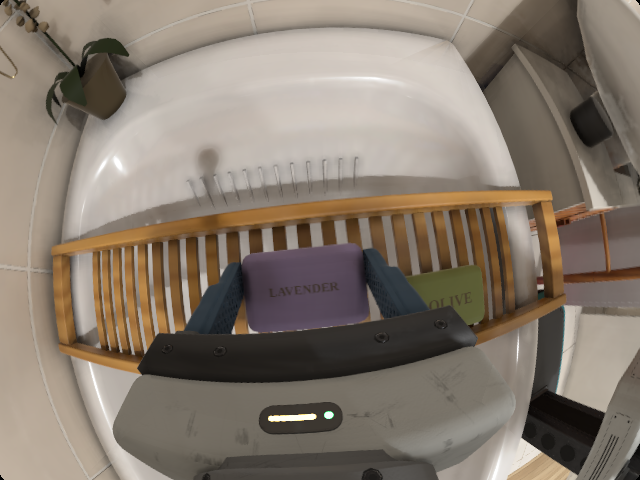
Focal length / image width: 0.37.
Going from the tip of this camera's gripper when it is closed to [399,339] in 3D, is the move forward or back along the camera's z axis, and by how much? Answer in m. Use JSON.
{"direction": "back", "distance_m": 0.097}

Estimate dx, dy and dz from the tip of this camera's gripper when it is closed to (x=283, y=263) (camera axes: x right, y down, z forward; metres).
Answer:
(-0.011, -0.005, -0.014)

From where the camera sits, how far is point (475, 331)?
18.3cm

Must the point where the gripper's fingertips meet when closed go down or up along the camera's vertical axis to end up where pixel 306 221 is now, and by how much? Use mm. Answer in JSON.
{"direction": "up", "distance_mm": 35}

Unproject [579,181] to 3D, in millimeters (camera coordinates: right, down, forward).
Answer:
(380, -86, 193)

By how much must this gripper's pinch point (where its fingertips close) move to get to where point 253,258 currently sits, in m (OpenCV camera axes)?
(-0.031, -0.008, -0.013)

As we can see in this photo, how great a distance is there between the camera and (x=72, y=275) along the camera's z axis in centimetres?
20.2

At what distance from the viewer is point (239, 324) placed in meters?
0.20

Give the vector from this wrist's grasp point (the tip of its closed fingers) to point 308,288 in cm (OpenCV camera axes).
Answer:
(0.5, 1.0, -1.6)

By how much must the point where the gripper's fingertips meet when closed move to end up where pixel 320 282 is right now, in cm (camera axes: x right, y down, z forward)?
(1.2, 0.7, -1.5)

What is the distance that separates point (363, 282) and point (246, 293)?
0.08m

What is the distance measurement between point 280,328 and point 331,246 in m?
0.06

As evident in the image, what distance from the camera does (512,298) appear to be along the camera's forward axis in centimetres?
20.1

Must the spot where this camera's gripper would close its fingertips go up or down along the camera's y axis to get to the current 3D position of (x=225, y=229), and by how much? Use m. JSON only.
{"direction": "up", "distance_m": 0.029}

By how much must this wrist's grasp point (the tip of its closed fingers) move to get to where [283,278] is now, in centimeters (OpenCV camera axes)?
(-1.1, 0.5, -1.5)

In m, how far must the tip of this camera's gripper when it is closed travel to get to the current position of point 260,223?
0.06

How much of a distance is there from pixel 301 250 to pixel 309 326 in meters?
0.05

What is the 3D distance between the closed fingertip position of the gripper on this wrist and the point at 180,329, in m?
0.14

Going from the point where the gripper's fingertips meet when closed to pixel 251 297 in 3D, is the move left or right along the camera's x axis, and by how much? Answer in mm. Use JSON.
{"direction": "left", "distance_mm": 32}

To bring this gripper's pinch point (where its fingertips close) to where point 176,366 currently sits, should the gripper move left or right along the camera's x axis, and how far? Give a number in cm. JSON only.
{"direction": "left", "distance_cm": 3.3}
